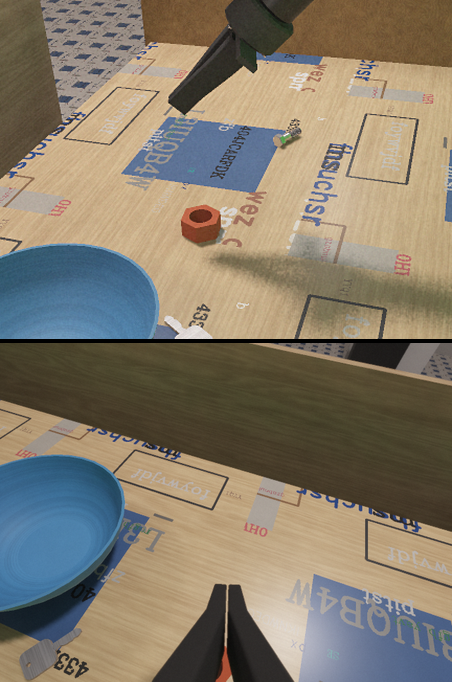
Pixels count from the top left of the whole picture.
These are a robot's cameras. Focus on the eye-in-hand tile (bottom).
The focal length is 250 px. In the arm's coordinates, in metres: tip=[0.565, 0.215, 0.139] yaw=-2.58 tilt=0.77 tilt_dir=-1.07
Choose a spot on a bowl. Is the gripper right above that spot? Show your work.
Bowl: pixel (54, 525)
Where the gripper would land, going straight down: (217, 646)
Gap right in the picture ~ -0.219 m
Gap up in the picture ~ 0.133 m
Picture right, in the arm's axes = (cos(yaw), sin(yaw)) = (cos(-2.58), sin(-2.58)) = (-0.846, -0.533)
Picture up, in the arm's axes = (-sin(yaw), cos(yaw)) = (0.533, -0.846)
Move = gap right * picture right + gap up * picture up = -0.219 * (-0.846, -0.533) + 0.133 * (0.533, -0.846) = (0.256, 0.004) m
New position = tip + move = (0.565, 0.215) + (0.256, 0.004) = (0.821, 0.219) m
Length of the move = sqrt(0.256**2 + 0.004**2) = 0.256 m
Lined up (within 0.02 m)? 0.256 >= 0.02, so no
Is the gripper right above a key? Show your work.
Key: pixel (44, 655)
Where the gripper would land, going straight down: (217, 646)
Gap right in the picture ~ -0.165 m
Gap up in the picture ~ -0.012 m
Picture right, in the arm's axes = (cos(yaw), sin(yaw)) = (cos(-2.58), sin(-2.58)) = (-0.846, -0.533)
Picture up, in the arm's axes = (-sin(yaw), cos(yaw)) = (0.533, -0.846)
Move = gap right * picture right + gap up * picture up = -0.165 * (-0.846, -0.533) + (-0.012) * (0.533, -0.846) = (0.133, 0.098) m
New position = tip + move = (0.565, 0.215) + (0.133, 0.098) = (0.698, 0.313) m
Length of the move = sqrt(0.133**2 + 0.098**2) = 0.165 m
Lined up (within 0.02 m)? 0.165 >= 0.02, so no
